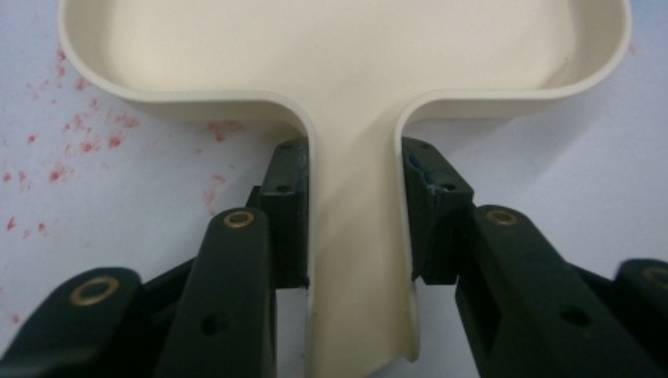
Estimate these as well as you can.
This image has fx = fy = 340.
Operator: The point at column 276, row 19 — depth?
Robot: 121 millimetres, roughly.
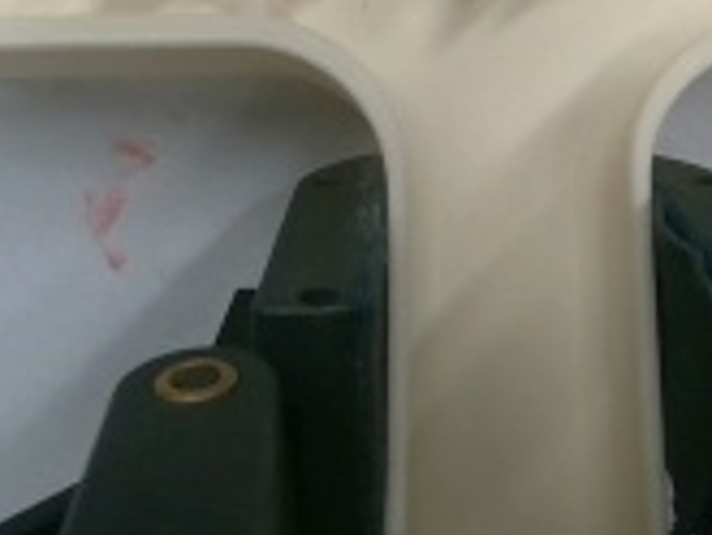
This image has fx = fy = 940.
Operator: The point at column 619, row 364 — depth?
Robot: 94 millimetres, roughly.
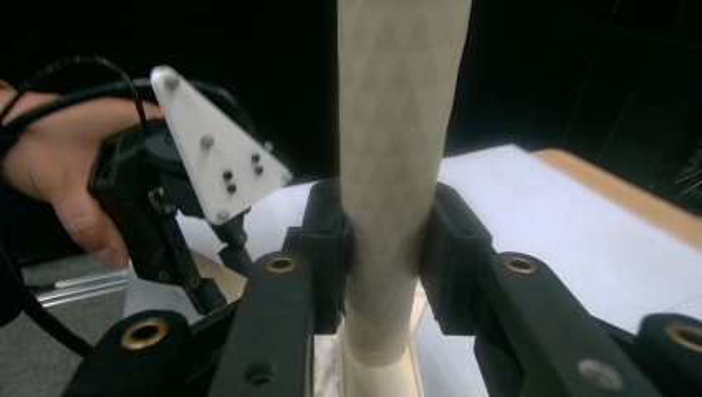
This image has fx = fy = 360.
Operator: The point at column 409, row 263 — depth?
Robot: 94 millimetres, roughly.
